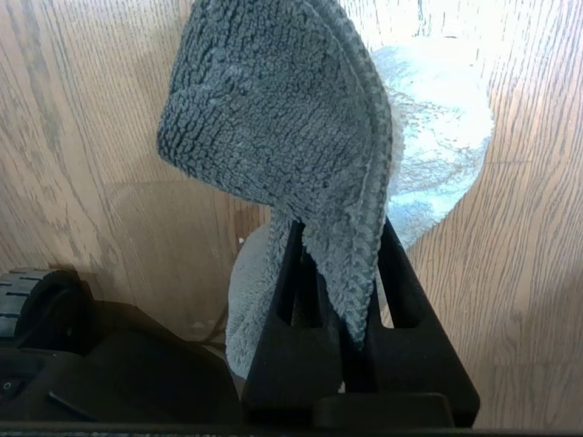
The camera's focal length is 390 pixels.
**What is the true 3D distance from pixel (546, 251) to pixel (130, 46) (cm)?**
57.1 centimeters

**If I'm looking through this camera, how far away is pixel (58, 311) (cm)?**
50.0 centimeters

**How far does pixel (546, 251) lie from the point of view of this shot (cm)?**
50.6 centimeters

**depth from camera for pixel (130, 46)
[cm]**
42.9 centimeters

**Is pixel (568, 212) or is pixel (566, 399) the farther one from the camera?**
pixel (566, 399)

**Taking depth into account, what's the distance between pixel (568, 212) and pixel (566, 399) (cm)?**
34.8 centimeters

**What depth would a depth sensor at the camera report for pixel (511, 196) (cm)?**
47.4 centimeters

